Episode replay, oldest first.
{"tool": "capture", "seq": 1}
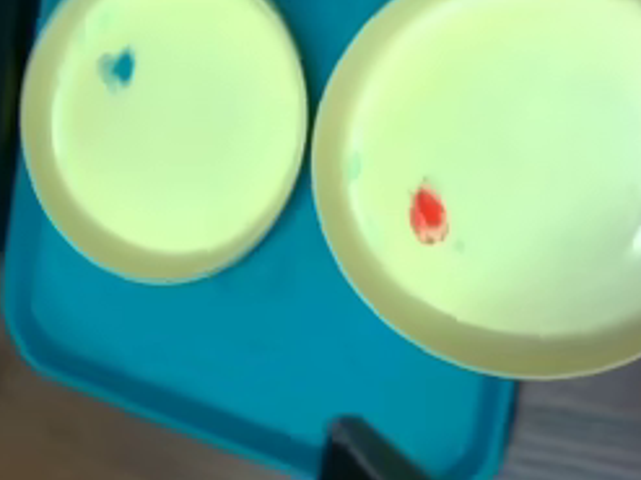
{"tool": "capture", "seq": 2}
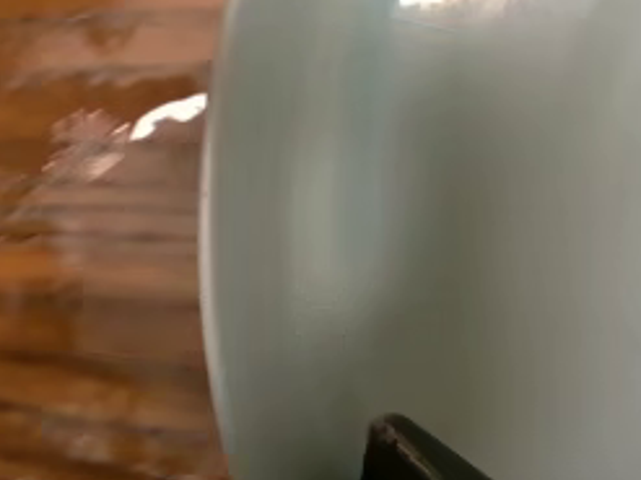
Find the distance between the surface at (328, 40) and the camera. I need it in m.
0.103 meters
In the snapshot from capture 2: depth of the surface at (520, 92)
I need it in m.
0.105 meters
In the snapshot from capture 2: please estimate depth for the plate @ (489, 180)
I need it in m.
0.106 meters
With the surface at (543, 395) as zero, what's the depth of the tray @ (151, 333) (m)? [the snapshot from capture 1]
0.066 meters
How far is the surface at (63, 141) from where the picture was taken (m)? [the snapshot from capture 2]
0.111 meters
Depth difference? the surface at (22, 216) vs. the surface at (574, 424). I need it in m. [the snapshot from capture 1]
0.083 meters
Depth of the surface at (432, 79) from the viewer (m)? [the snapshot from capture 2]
0.104 meters
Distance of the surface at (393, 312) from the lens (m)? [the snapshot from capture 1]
0.426 meters
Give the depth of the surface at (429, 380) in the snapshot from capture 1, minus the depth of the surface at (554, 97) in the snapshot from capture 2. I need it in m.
0.343 meters
